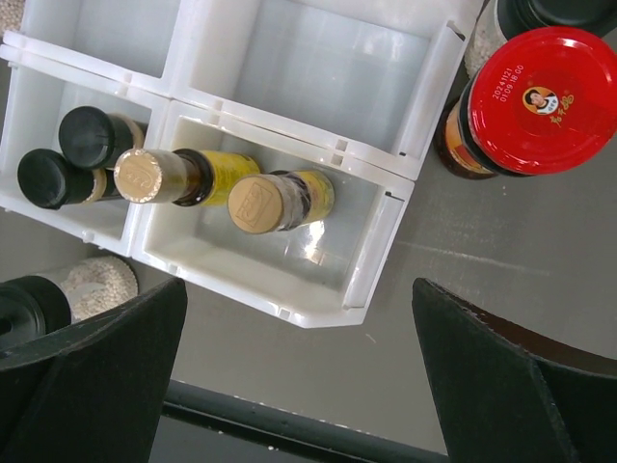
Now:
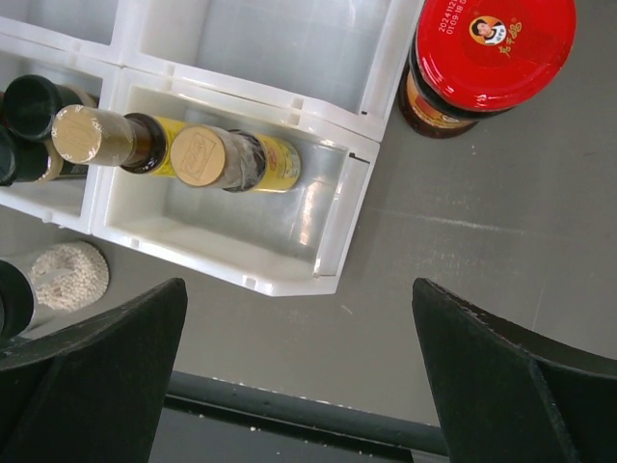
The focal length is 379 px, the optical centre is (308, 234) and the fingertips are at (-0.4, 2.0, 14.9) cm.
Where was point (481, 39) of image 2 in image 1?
[533, 108]
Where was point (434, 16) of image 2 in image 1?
[489, 83]
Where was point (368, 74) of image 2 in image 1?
[408, 117]
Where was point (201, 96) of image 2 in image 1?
[246, 132]
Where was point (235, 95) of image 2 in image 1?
[280, 133]
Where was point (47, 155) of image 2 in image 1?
[93, 179]
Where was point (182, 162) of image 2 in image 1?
[239, 209]
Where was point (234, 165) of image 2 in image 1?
[288, 214]
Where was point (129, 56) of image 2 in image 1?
[179, 90]
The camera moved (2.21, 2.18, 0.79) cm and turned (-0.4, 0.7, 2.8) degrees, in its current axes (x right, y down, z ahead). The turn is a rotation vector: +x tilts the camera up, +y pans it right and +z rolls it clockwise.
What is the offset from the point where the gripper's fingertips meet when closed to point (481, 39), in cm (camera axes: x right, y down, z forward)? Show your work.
Same point in image 1: (533, 108)
Lens distortion: small
With the camera's turn undone = (533, 108) rotated by (0.4, -0.7, -2.8) degrees = (521, 95)
Parallax in y = 95 - 39 = 56 px
Pixels from centre = 95 - 234 = -139 px
Depth = (focal length · move down - pixels from centre · move ahead) / parallax = (379 · 2.18 - (-139) · 0.79) / 56 = (826.22 - (-109.81)) / 56 = 936.03 / 56 = 16.7 cm
Right of the camera = (x - centre x) · depth / focal length = (481 - 308) · 16.7 / 379 = 7.6 cm
Down from the camera = (y - centre y) · depth / focal length = (39 - 234) · 16.7 / 379 = -8.6 cm
From the fingertips = (right, down, depth) - fingertips = (7.6, -8.6, 16.7) - (-0.4, 2.0, 14.9) = (8.0, -10.6, 1.8) cm
Between the fingers? no
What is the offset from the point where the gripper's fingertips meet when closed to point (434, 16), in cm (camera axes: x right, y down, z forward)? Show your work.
Same point in image 1: (489, 83)
Lens distortion: small
With the camera's turn undone = (489, 83) rotated by (0.4, -0.7, -2.8) degrees = (476, 72)
Parallax in y = 72 - 16 = 56 px
Pixels from centre = 72 - 234 = -162 px
Depth = (focal length · move down - pixels from centre · move ahead) / parallax = (379 · 2.18 - (-162) · 0.79) / 56 = (826.22 - (-127.98)) / 56 = 954.2 / 56 = 17.0 cm
Right of the camera = (x - centre x) · depth / focal length = (434 - 308) · 17.0 / 379 = 5.7 cm
Down from the camera = (y - centre y) · depth / focal length = (16 - 234) · 17.0 / 379 = -9.8 cm
From the fingertips = (right, down, depth) - fingertips = (5.7, -9.8, 17.0) - (-0.4, 2.0, 14.9) = (6.1, -11.8, 2.1) cm
Between the fingers? no
